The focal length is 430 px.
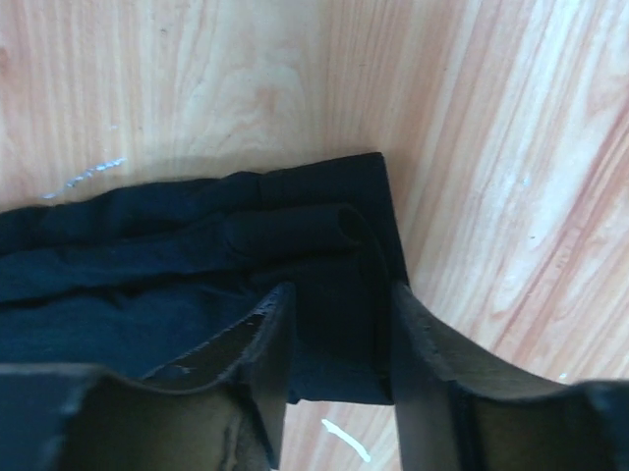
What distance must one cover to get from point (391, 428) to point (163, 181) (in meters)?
0.14

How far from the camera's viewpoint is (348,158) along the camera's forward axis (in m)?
0.14

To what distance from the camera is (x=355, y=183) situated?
0.14 meters

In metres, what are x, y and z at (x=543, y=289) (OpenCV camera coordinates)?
(0.081, 0.019, 0.143)

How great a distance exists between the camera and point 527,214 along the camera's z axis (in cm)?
13.3

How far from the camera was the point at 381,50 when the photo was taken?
0.12m

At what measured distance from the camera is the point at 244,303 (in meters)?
0.16

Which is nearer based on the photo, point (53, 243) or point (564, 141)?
point (564, 141)

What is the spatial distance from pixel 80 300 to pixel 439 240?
0.14 metres

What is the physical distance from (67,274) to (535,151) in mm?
171

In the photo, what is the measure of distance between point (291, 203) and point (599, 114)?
3.79 inches

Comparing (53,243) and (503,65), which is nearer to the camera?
(503,65)

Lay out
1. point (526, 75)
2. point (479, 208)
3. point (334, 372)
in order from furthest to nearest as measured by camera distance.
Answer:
point (334, 372)
point (479, 208)
point (526, 75)

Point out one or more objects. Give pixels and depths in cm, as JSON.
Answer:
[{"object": "underwear", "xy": [119, 275], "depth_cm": 16.5}]

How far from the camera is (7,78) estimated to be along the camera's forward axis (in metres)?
0.15

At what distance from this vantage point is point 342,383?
16.4 centimetres

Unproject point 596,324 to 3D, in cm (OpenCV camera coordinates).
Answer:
(10.2, 3.2, 14.5)

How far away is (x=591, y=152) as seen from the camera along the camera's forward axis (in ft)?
0.39
